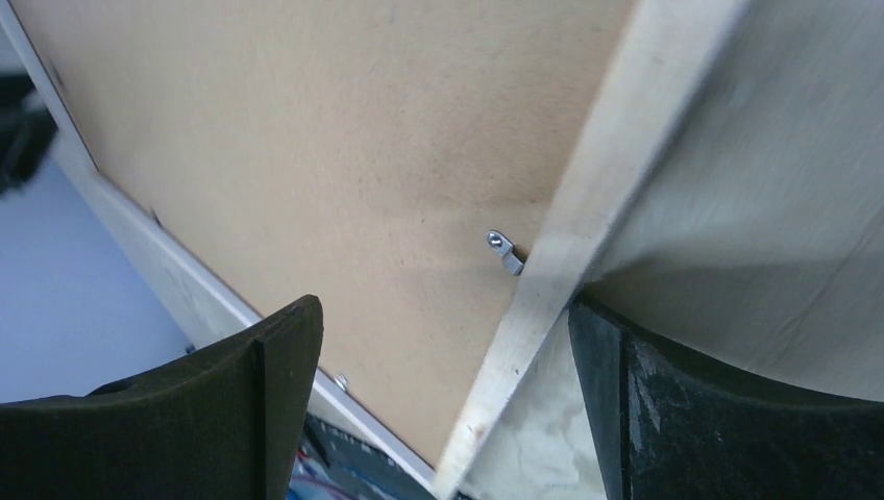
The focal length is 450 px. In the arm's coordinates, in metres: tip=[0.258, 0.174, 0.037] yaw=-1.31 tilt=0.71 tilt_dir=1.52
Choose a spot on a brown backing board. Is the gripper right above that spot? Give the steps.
Brown backing board: pixel (333, 134)
Going straight down, the gripper lands at: (488, 266)
Error right in the image ≈ -0.076 m
Error up in the image ≈ 0.030 m
Image right, in the arm's axes = (cos(yaw), sin(yaw)) = (cos(-1.31), sin(-1.31)) = (0.258, -0.966)
Image up, in the arm's axes = (-sin(yaw), cos(yaw)) = (0.966, 0.258)
Move = error right × image right + error up × image up = -0.076 × (0.258, -0.966) + 0.030 × (0.966, 0.258) = (0.009, 0.081) m
New position = tip + move = (0.258, 0.174) + (0.009, 0.081) = (0.267, 0.255) m
Distance to move = √(0.009² + 0.081²) = 0.081 m
Lined up (within 0.02 m)? 0.081 ≥ 0.02, so no
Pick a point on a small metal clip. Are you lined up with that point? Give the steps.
Small metal clip: pixel (501, 245)
Going straight down, the gripper lands at: (488, 266)
Error right in the image ≈ 0.006 m
Error up in the image ≈ 0.013 m
Image right, in the arm's axes = (cos(yaw), sin(yaw)) = (cos(-1.31), sin(-1.31)) = (0.258, -0.966)
Image up, in the arm's axes = (-sin(yaw), cos(yaw)) = (0.966, 0.258)
Move = error right × image right + error up × image up = 0.006 × (0.258, -0.966) + 0.013 × (0.966, 0.258) = (0.014, -0.002) m
New position = tip + move = (0.258, 0.174) + (0.014, -0.002) = (0.272, 0.172) m
Distance to move = √(0.014² + (-0.002)²) = 0.014 m
Lined up (within 0.02 m)? 0.014 < 0.02, so yes
